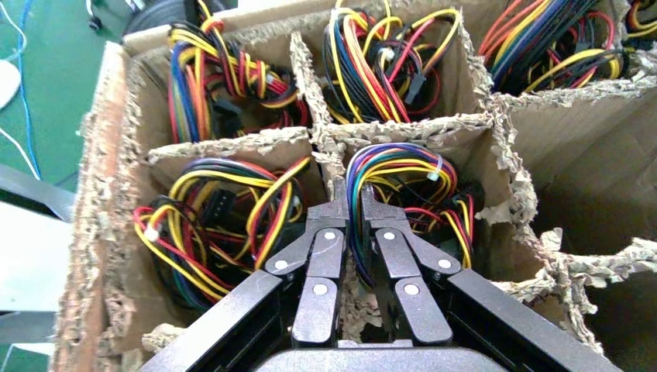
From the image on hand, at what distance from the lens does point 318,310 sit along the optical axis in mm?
83

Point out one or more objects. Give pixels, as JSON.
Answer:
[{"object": "power supply", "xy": [411, 182]}]

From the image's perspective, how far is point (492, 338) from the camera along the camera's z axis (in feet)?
0.28
